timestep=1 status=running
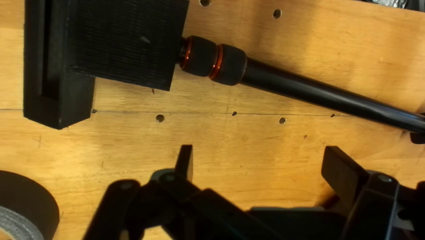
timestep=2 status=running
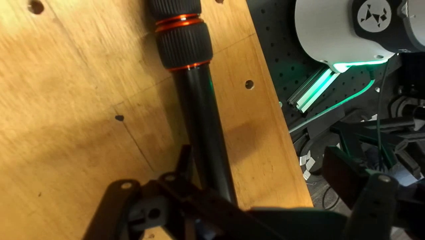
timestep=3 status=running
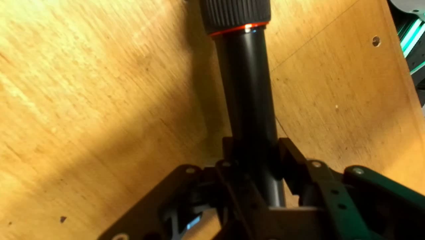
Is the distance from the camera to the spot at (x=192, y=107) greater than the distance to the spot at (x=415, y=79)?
no
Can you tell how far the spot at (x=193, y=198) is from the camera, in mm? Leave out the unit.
116
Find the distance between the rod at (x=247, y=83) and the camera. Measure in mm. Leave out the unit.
132
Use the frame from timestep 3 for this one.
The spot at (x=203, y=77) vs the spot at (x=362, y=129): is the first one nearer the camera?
yes
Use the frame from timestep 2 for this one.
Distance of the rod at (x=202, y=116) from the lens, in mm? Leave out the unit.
176
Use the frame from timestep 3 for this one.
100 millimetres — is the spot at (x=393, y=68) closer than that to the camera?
no
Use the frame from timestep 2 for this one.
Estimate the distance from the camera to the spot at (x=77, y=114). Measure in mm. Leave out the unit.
182
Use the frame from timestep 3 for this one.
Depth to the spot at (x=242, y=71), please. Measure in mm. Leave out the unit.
130
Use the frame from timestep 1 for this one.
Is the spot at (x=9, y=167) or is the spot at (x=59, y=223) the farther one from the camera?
spot at (x=59, y=223)
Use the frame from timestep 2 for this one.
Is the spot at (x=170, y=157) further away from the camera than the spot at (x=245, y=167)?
no
